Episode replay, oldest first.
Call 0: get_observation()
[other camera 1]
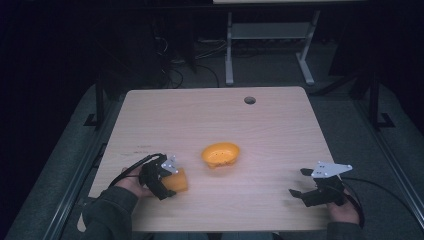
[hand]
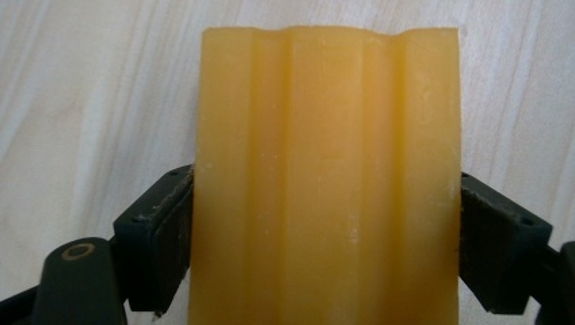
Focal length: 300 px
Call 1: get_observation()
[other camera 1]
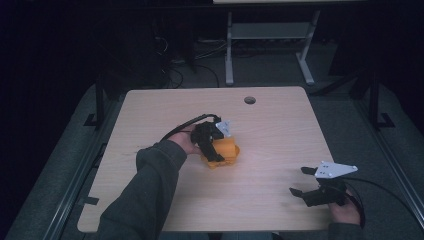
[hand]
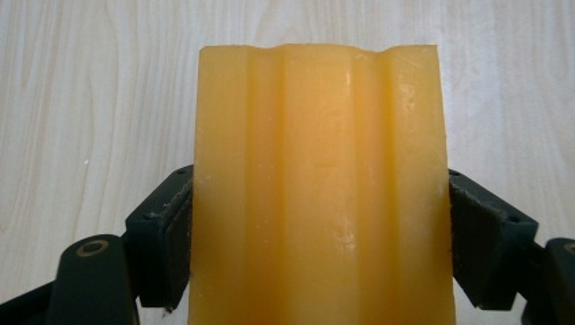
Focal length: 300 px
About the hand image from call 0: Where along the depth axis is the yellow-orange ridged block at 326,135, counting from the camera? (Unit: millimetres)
71mm
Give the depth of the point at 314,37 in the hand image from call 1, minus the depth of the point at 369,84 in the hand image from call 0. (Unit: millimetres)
119mm
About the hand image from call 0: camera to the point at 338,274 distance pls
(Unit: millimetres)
70mm
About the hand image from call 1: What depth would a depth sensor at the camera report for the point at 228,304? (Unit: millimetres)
74mm
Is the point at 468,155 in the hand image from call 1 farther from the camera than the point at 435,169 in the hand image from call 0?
Yes
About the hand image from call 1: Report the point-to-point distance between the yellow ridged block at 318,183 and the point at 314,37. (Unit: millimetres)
147mm
